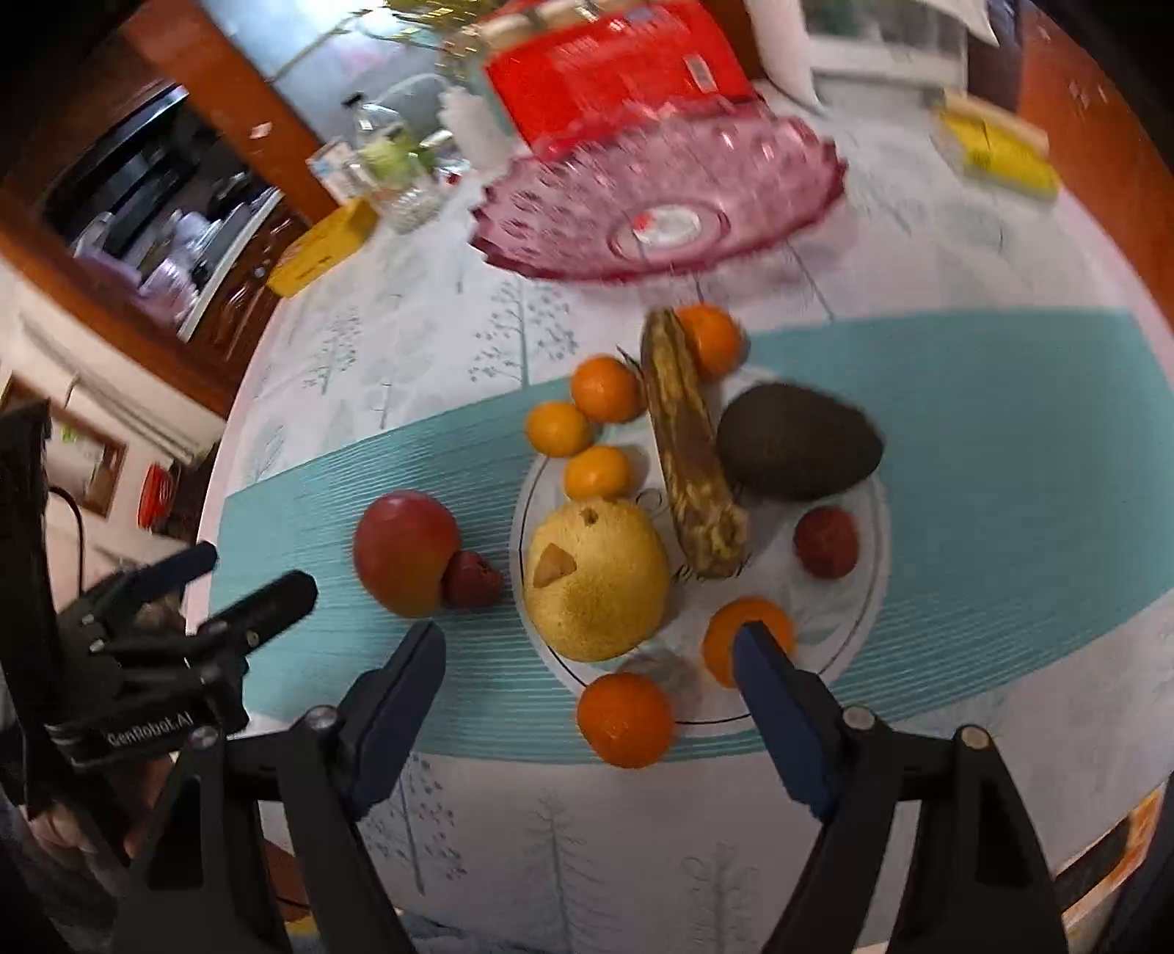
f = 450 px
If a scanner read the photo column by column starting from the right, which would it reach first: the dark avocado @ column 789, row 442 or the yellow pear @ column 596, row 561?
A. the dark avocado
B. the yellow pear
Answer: A
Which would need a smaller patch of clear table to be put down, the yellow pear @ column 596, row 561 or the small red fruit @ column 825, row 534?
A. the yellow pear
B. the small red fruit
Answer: B
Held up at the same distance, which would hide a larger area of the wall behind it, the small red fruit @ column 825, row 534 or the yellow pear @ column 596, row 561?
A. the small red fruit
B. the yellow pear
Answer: B
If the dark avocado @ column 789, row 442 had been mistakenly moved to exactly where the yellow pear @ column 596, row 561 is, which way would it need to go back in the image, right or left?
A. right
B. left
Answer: A
